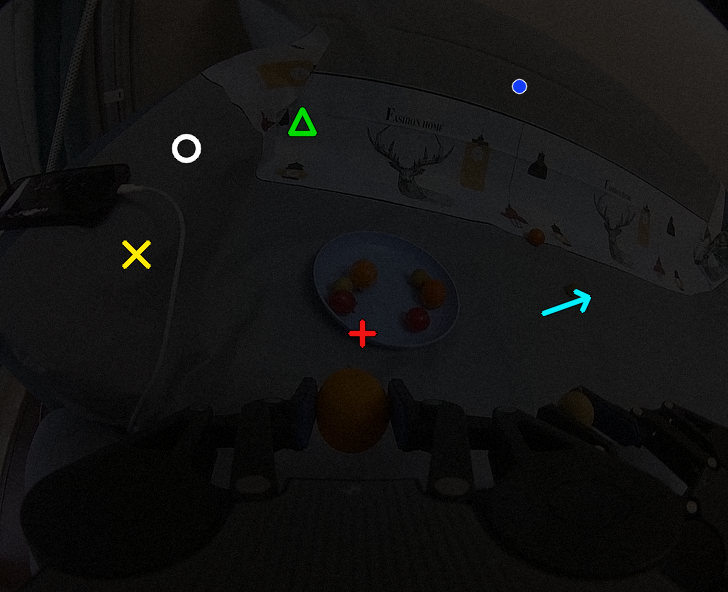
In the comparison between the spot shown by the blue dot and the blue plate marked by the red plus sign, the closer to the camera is the blue plate marked by the red plus sign.
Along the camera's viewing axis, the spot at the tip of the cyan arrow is 561 mm out.
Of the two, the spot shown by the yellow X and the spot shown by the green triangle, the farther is the spot shown by the green triangle.
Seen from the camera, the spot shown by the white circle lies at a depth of 322 mm.
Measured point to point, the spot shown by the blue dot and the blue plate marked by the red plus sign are 656 mm apart.
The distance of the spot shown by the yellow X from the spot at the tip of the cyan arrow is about 723 mm.
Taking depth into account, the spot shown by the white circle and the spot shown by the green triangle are 376 mm apart.
